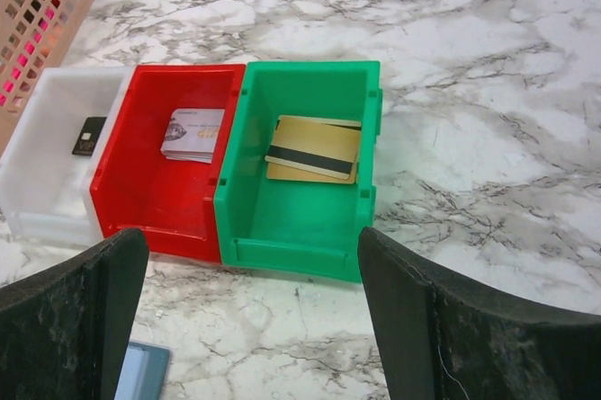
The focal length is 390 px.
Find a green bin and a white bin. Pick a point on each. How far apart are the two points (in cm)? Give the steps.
Green bin: pixel (295, 221), depth: about 36.9 cm
White bin: pixel (46, 194), depth: about 43.7 cm
Gap in the image plane: about 27.6 cm
Depth gap = 43.7 - 36.9 = 6.8 cm
Total distance = sqrt(gap in the image plane^2 + depth gap^2) = sqrt(27.6^2 + 6.8^2) = 28.4 cm
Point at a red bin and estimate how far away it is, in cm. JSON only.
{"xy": [151, 202], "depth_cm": 41.5}
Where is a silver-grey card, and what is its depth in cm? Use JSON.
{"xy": [192, 134], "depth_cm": 42.2}
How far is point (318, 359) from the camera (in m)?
0.320
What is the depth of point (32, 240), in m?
0.437
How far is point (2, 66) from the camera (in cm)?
50.0
